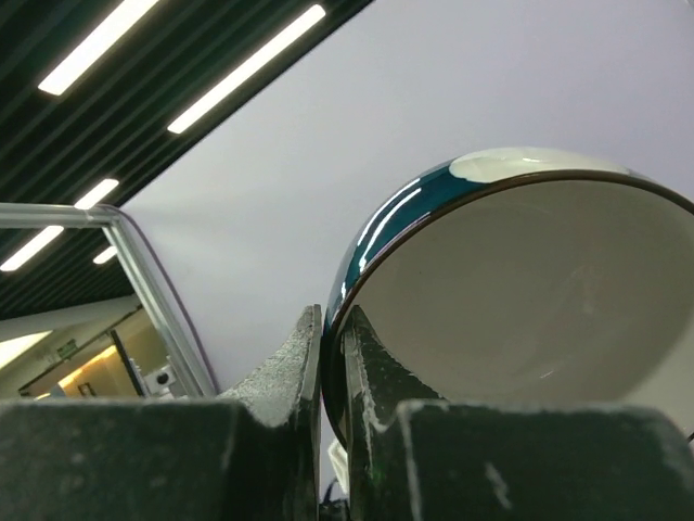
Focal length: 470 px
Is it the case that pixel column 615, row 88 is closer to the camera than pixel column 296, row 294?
yes

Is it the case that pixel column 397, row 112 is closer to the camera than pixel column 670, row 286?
no

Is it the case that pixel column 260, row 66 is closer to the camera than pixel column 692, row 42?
no

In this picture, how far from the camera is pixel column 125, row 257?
approximately 927 mm

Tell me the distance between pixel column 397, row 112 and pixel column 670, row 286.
approximately 685 mm

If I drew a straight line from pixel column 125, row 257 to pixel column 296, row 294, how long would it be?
approximately 366 mm

